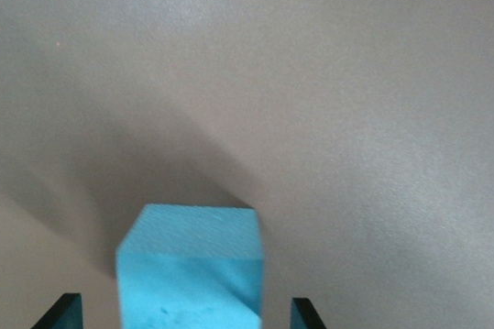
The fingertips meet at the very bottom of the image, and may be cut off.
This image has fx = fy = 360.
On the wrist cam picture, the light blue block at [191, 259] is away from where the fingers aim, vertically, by 3.3 cm up.
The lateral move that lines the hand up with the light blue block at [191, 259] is 0.3 cm right.
